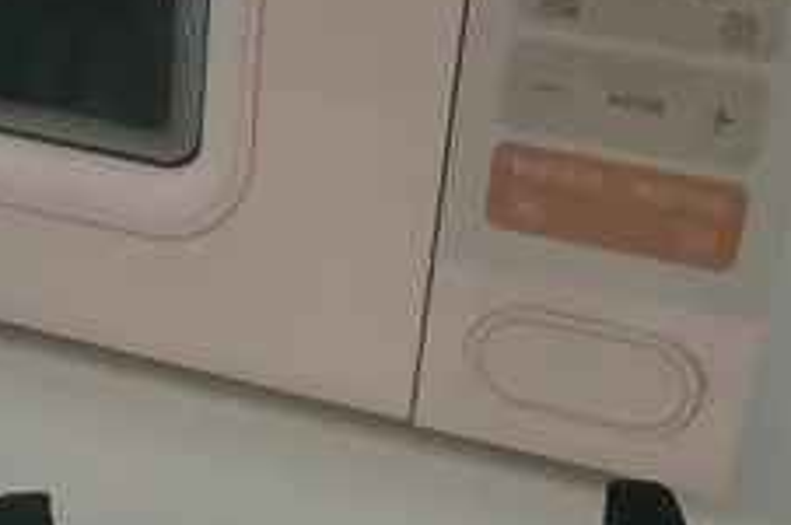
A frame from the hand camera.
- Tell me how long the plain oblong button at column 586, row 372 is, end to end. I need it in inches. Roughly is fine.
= 2
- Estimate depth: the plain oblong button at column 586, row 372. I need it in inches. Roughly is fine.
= 13
